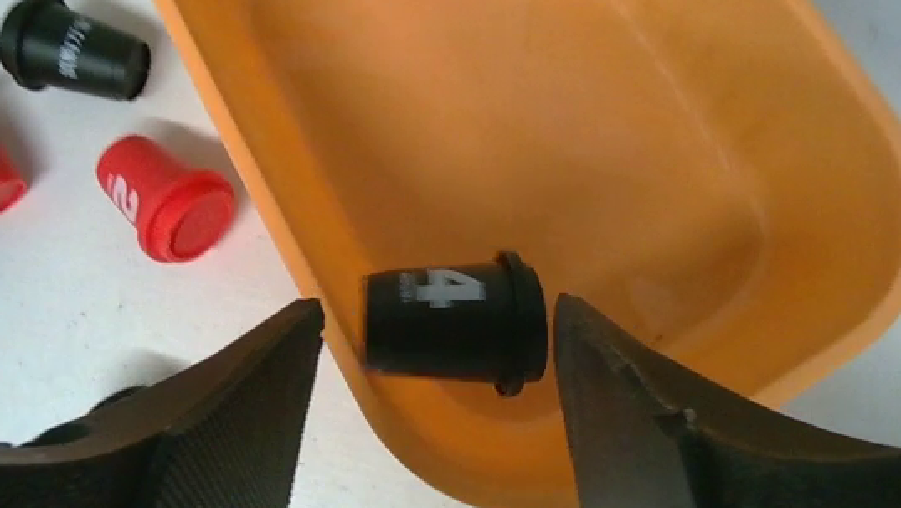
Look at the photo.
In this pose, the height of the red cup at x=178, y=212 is 3.4cm.
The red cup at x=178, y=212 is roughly 3.0cm across.
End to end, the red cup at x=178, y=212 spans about 4.7cm.
